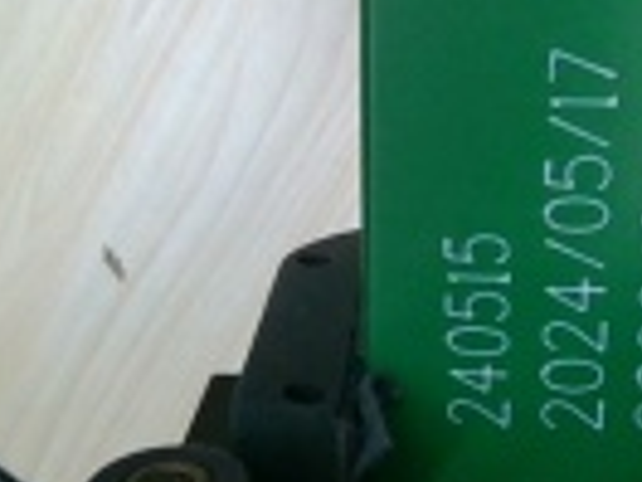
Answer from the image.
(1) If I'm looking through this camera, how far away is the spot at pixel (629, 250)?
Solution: Approximately 0.078 m.
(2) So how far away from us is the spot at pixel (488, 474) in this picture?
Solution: Approximately 0.083 m.
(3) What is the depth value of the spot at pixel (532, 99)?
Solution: Approximately 0.077 m.
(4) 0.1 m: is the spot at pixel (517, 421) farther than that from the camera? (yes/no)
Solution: No.
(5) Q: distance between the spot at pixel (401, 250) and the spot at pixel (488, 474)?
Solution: Approximately 0.020 m.
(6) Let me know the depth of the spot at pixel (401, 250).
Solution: Approximately 0.081 m.
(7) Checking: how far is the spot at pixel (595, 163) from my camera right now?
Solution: Approximately 0.077 m.
